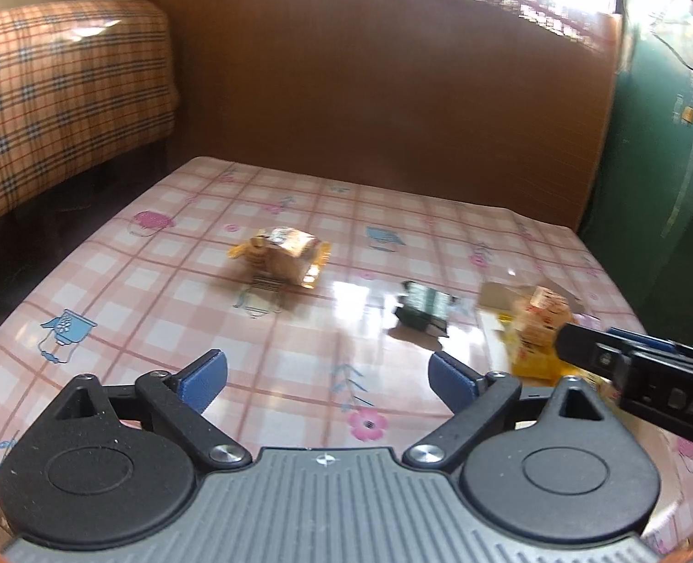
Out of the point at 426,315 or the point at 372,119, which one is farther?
the point at 372,119

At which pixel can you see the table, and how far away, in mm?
[165, 312], 330 mm

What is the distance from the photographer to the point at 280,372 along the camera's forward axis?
300 mm

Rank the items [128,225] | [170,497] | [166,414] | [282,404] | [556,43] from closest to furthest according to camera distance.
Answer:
[170,497] < [166,414] < [282,404] < [128,225] < [556,43]

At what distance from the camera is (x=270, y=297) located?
1.235 feet

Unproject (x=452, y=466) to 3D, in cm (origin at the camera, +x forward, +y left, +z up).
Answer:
(6.3, -2.3, -3.9)

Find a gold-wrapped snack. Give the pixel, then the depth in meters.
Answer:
(282, 255), 0.373 meters

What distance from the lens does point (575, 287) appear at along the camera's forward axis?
51.3 centimetres

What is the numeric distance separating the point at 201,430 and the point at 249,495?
0.98 inches

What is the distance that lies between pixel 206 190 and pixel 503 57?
3.376 ft

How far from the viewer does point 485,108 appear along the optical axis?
97.6 cm

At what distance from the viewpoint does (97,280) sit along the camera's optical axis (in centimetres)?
34.4

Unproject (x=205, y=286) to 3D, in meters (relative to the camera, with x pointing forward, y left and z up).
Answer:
(0.374, 0.164, -0.006)

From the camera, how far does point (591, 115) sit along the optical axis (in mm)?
897

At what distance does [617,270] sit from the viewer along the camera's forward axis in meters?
0.98

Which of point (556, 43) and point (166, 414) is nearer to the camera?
point (166, 414)

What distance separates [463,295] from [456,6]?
101.4 cm

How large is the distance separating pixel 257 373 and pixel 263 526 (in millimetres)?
263

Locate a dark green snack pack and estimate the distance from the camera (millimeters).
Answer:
(424, 310), 358 millimeters

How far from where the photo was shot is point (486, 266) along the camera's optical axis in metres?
0.51
